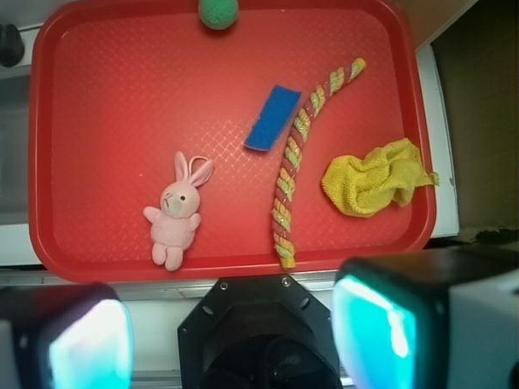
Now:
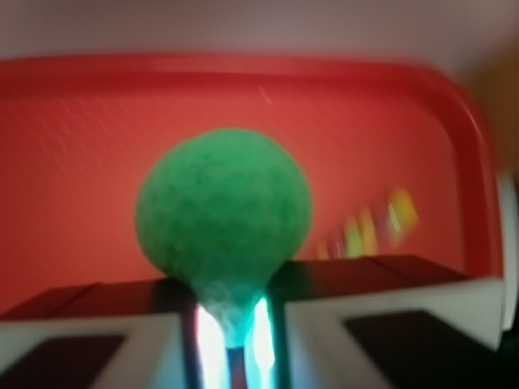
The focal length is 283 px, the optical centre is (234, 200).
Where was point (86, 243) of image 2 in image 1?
[184, 93]
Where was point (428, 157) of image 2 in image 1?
[366, 46]
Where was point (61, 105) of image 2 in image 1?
[164, 24]
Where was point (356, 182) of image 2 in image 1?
[325, 58]
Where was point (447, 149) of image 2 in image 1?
[378, 42]
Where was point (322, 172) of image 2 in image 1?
[306, 54]
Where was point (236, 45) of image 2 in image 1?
out of view
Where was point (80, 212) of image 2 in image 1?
[179, 78]
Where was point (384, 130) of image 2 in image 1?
[340, 32]
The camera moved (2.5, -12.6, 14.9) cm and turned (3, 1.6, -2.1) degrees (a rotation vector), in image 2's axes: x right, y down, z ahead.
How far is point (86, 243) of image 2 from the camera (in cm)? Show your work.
Same point in image 1: (184, 93)
Lens distortion: small
Corrected for the turn = (184, 93) rotated by (-3, -1.6, 2.1) degrees = (180, 107)
Parallax in y = 107 - 243 = -136 px
Pixels from centre = 107 - 200 = -93 px
Depth = (focal length * move down - pixels from centre * move ahead) / parallax = (283 * (-12.6) - (-93) * 14.9) / (-136) = (-3565.8 - (-1385.7)) / (-136) = -2180.1 / (-136) = 16.0 cm
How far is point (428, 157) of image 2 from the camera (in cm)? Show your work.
Same point in image 1: (366, 46)
Lens distortion: too large to triangulate
Depth by eye: about 17.1 cm
